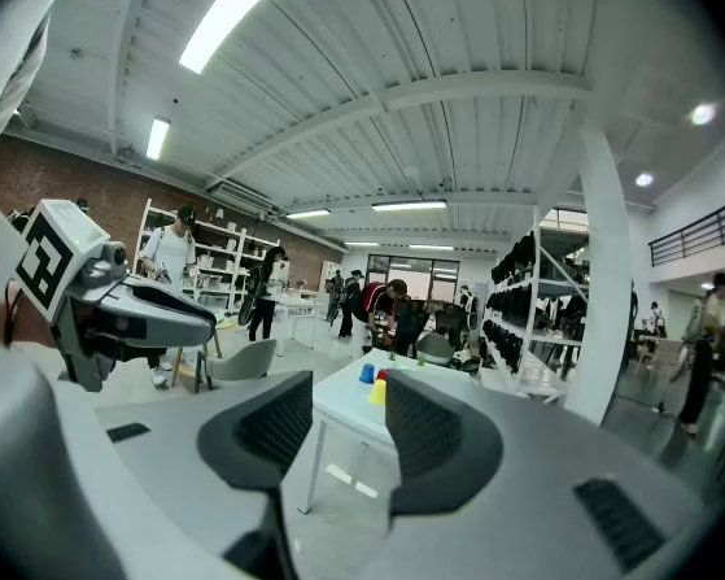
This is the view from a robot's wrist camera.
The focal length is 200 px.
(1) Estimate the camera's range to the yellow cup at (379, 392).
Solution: 2.3 feet
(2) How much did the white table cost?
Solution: Can't tell from the photo.
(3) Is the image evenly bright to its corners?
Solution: No, the room is brightly lit but the corners of the image fade to black.
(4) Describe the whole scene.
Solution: A wide-angle view shows a large indoor workspace with a white ribbed ceiling, a brick wall and white shelving. Several people are standing or working around the room. Dark gripper jaws are in the foreground, with a white table holding small colorful objects beyond them.
